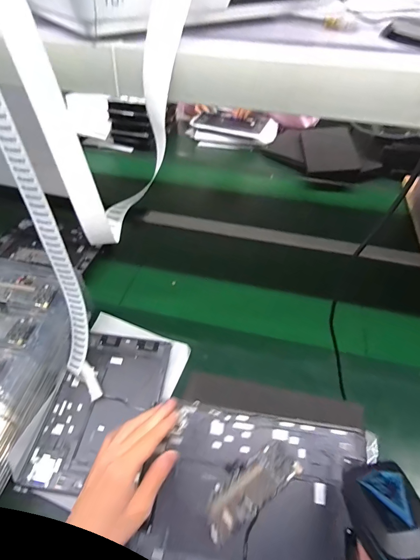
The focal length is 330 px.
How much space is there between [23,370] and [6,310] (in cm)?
12.3

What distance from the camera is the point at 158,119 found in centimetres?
39.5

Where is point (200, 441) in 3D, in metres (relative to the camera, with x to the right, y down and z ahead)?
(-0.012, 0.201, 0.417)

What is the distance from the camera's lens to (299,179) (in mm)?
1060

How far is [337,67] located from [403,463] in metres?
0.545

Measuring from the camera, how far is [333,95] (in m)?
0.335

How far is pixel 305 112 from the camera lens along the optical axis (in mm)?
348

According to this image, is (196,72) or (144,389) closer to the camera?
(196,72)

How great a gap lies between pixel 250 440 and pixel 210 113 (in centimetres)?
119.6

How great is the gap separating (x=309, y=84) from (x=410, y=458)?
543mm

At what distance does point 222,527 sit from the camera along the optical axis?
37.4 cm

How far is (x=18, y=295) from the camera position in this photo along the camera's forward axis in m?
0.554

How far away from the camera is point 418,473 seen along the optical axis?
0.499 metres

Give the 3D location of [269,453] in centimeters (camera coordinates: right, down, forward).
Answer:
(7.2, 20.8, 40.3)

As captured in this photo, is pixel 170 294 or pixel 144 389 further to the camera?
pixel 170 294

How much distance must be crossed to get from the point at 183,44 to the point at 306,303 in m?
0.502

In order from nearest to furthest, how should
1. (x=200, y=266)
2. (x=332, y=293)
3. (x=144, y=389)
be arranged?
(x=144, y=389)
(x=332, y=293)
(x=200, y=266)

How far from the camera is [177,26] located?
33.9cm

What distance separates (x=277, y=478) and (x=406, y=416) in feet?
0.977

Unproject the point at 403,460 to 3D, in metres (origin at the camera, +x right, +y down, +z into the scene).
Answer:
(0.296, 0.276, 0.511)

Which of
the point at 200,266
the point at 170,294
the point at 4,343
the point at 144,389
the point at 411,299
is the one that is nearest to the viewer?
the point at 4,343

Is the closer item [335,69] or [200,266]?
[335,69]

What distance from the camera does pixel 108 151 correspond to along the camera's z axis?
118.0 centimetres
